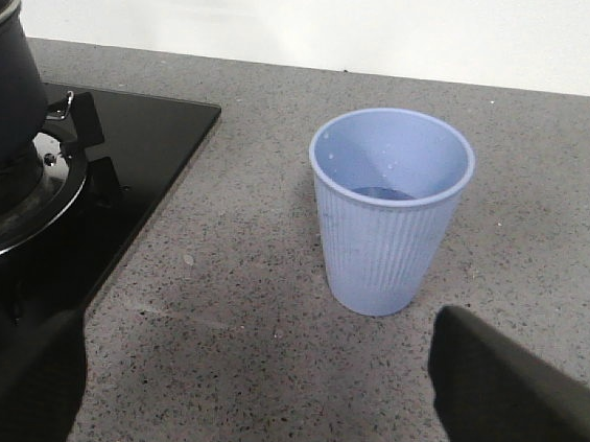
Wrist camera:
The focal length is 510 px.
> If the image were rotated 180 degrees, which side would the ribbed light blue cup be on, right or left?
left
> Would a gripper starting at the right edge of the image have less or more risk of hitting the ribbed light blue cup than one at the left edge?
more
